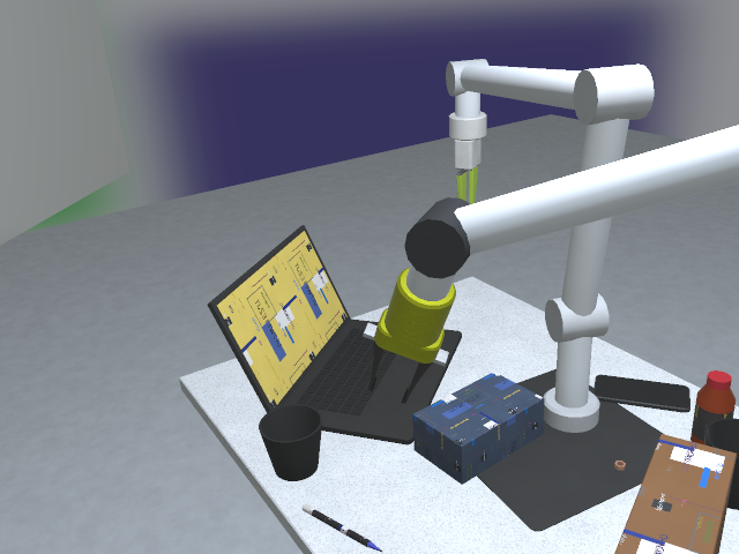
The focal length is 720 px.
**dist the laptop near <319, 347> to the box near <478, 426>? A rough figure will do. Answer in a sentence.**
The distance separating the laptop near <319, 347> and the box near <478, 426> is roughly 0.40 m.

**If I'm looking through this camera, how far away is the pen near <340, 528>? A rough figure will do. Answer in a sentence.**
Measured from the camera, the pen near <340, 528> is 0.90 m away.

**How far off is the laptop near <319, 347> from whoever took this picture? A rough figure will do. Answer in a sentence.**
Looking through the camera, the laptop near <319, 347> is about 1.29 m away.

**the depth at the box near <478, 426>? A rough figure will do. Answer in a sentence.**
The distance between the lens and the box near <478, 426> is 0.98 m.

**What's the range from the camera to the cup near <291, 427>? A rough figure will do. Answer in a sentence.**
From the viewpoint of this photo, the cup near <291, 427> is 1.04 m away.

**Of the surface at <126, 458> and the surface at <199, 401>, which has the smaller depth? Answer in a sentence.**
Checking the surface at <126, 458> against the surface at <199, 401>, the one with less depth is the surface at <199, 401>.

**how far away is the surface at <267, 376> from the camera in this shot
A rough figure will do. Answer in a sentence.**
The depth of the surface at <267, 376> is 1.14 m.

